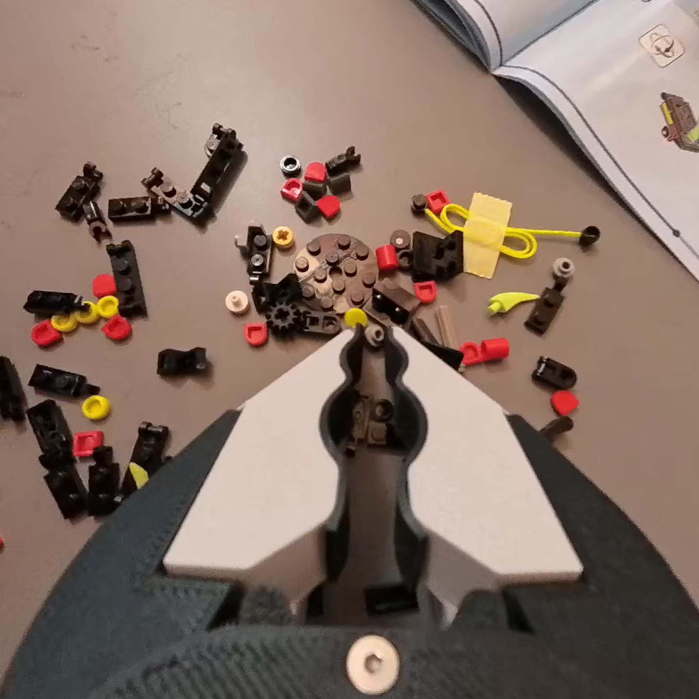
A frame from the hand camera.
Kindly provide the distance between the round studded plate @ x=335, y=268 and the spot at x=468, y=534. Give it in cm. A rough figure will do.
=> 12 cm.
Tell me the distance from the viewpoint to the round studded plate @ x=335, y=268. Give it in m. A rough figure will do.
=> 0.16 m.
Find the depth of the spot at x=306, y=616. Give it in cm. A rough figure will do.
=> 13 cm.
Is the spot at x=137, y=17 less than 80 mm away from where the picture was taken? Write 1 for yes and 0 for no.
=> 0
